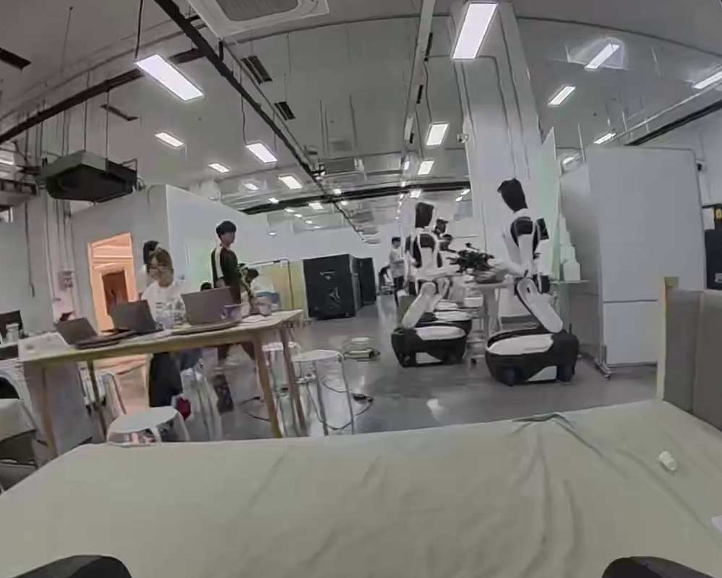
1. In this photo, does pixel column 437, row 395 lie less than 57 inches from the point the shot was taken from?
no
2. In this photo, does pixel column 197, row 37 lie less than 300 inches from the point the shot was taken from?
yes
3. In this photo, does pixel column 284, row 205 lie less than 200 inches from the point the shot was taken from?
no
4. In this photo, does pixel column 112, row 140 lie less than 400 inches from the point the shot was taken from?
yes
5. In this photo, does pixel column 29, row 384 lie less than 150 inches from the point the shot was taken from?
yes
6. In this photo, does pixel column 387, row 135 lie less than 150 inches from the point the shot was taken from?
no
